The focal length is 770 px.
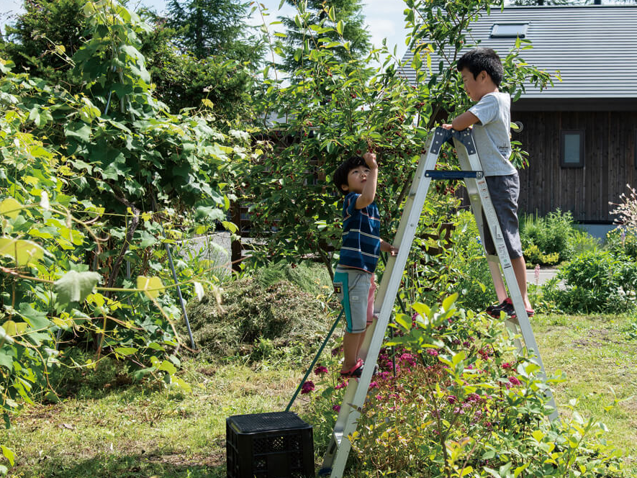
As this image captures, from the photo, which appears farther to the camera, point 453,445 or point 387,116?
point 387,116

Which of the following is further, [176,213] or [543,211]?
[543,211]

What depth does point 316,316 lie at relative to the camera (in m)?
7.29

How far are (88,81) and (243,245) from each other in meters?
1.52

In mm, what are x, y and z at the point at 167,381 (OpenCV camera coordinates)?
(-1098, 1043, 5927)

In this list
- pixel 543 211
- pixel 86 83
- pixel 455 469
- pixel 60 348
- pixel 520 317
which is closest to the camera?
pixel 455 469

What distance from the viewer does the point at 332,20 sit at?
429cm

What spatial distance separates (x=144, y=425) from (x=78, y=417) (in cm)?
48

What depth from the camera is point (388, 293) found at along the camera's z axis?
3691 millimetres

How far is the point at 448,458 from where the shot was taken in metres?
2.56

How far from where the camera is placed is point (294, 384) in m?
5.89

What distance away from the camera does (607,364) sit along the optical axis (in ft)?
20.0

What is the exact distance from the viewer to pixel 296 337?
6997 mm

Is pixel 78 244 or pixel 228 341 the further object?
pixel 228 341

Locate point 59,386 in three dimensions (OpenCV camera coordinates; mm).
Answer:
(-1857, 1059, 5929)

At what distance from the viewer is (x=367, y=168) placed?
414cm

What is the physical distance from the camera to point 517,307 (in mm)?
3740

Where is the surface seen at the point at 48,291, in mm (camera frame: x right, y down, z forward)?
(-1248, 238, 3803)

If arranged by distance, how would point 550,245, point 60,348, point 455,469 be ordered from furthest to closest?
point 550,245, point 60,348, point 455,469

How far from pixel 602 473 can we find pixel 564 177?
1293 centimetres

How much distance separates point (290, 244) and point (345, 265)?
487 mm

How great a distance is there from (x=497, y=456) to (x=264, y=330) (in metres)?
4.31

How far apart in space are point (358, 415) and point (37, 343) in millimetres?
1471
